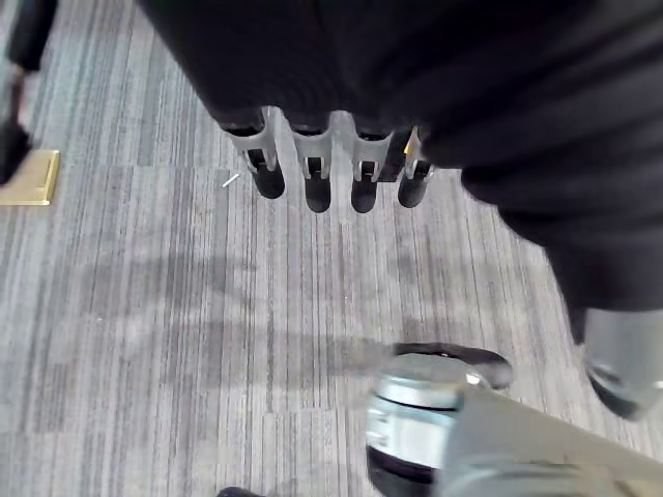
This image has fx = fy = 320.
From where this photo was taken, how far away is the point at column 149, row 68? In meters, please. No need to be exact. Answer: 0.66
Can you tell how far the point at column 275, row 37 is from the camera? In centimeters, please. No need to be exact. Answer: 6
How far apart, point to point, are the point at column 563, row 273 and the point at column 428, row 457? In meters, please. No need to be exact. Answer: 0.21
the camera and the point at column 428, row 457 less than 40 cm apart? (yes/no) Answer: yes
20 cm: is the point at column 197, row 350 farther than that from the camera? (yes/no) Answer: yes
